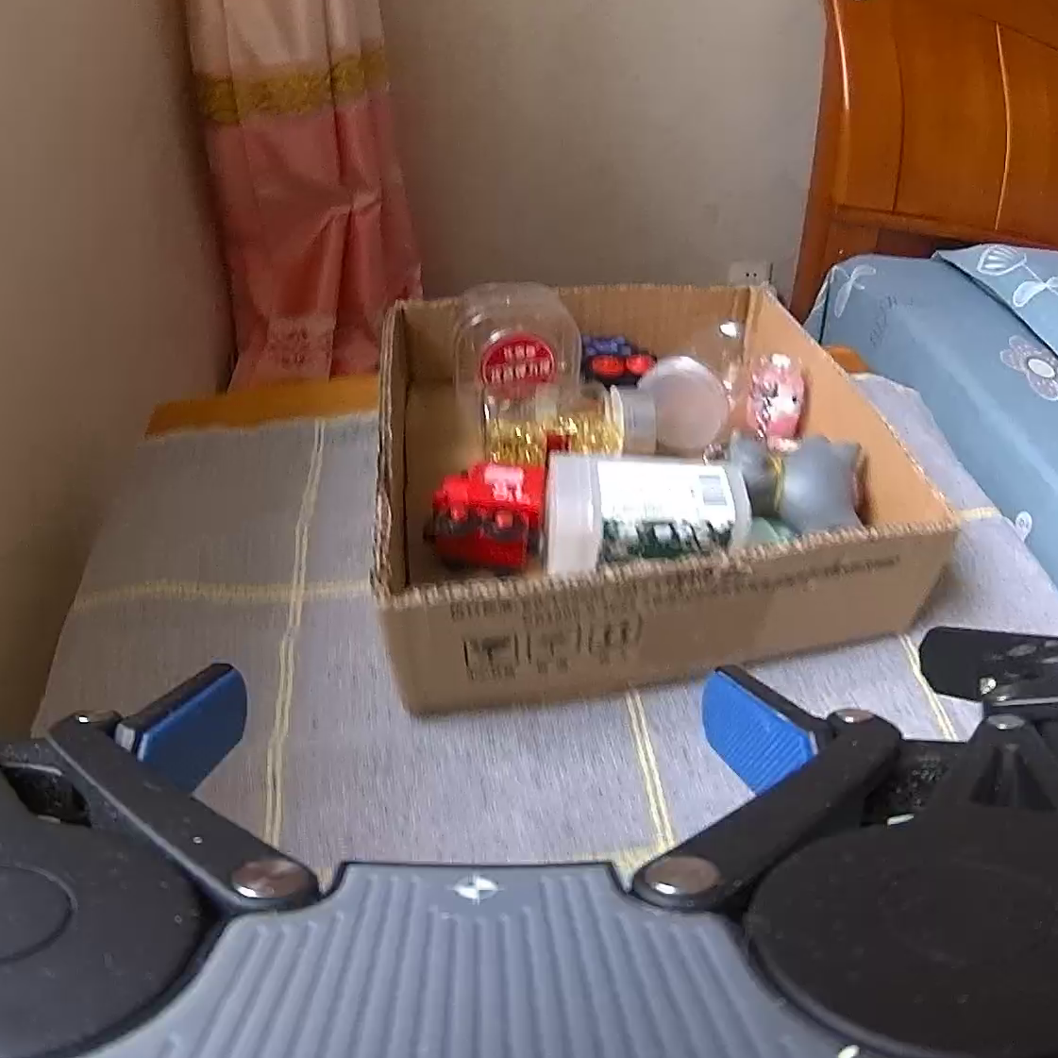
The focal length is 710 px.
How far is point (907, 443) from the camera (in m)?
0.424
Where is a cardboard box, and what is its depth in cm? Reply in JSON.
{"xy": [464, 644], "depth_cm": 25.7}
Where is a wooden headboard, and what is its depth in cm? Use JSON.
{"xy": [999, 98], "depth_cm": 79.5}
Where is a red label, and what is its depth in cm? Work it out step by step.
Position in the image: (517, 358)
Edge pixels: (480, 360), (554, 360)
Apparent size = 554 - 480 = 74 px
Real size ≈ 4.2 cm
Distance = focal length * real size / apparent size = 710 * 4.2 / 74 = 40.3 cm
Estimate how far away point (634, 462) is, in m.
0.287
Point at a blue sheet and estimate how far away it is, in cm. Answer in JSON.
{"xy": [1004, 375], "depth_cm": 70.2}
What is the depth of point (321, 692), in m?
0.302
